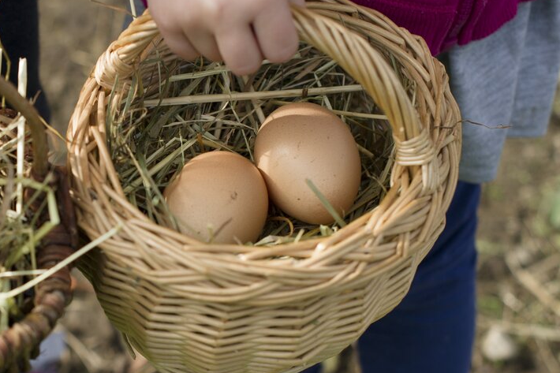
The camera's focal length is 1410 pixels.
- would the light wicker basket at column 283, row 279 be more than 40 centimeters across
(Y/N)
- N.
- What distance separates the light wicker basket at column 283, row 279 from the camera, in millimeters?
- About 606 millimeters.
